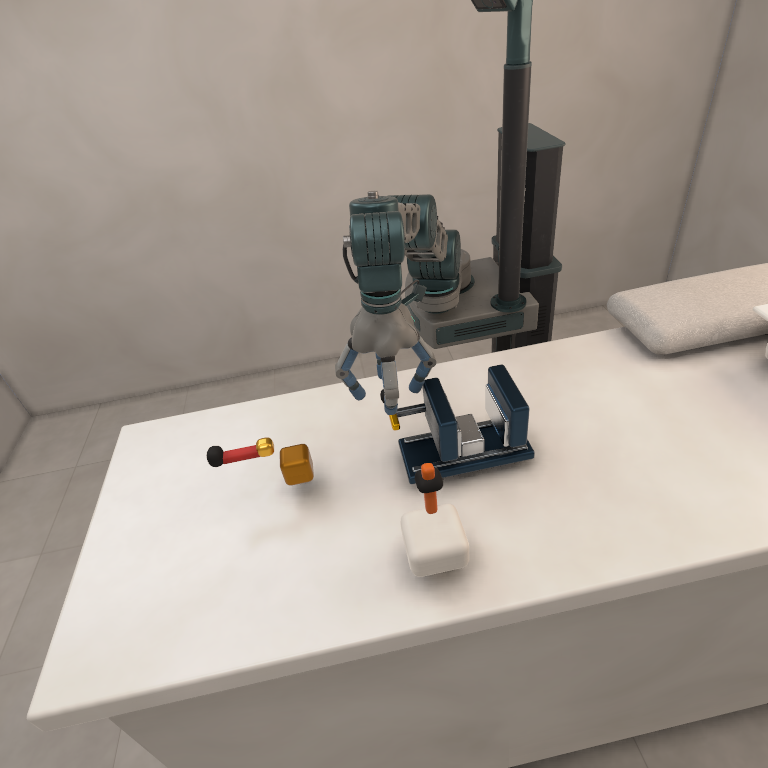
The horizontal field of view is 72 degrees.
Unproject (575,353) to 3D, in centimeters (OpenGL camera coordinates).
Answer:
(41.1, 6.5, -112.3)

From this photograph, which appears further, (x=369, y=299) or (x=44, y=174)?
(x=44, y=174)

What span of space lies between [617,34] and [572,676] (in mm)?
2271

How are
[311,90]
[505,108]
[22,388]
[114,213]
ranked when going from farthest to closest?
[22,388]
[114,213]
[311,90]
[505,108]

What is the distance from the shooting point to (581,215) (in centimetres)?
250.1

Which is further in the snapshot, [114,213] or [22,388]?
[22,388]

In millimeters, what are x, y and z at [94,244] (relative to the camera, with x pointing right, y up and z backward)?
(-1218, 587, -2201)

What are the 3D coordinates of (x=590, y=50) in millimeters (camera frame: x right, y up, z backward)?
(818, 1321, -2072)

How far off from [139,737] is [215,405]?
184.0 cm

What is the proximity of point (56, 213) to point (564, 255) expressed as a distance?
228.0 cm

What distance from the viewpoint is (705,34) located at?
2.108 m

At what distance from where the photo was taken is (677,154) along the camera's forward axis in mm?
2396

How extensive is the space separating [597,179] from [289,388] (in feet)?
5.749

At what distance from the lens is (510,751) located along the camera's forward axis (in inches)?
47.18

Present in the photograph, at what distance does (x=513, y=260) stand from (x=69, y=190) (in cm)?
181.4

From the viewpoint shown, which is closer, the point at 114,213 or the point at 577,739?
the point at 577,739

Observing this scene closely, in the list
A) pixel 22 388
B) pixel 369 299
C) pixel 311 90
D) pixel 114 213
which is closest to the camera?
pixel 369 299

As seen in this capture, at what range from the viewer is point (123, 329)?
2457mm

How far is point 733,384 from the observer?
3.263 ft

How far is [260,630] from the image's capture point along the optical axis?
72.7cm

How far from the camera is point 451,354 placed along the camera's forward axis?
2662 mm

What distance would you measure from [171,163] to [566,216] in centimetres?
176.2

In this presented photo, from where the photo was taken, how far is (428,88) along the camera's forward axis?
205.6cm
